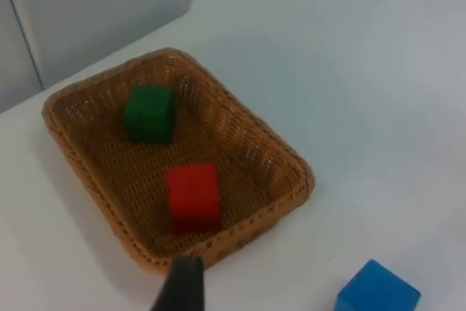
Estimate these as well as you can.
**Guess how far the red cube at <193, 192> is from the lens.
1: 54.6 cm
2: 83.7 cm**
1: 54.6 cm

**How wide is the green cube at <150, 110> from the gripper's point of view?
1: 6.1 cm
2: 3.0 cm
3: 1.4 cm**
1: 6.1 cm

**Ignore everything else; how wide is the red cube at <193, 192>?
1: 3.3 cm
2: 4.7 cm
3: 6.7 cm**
2: 4.7 cm

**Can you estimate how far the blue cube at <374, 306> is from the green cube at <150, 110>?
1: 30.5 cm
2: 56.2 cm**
1: 30.5 cm

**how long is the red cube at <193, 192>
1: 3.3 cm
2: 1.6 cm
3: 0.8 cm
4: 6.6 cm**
4: 6.6 cm

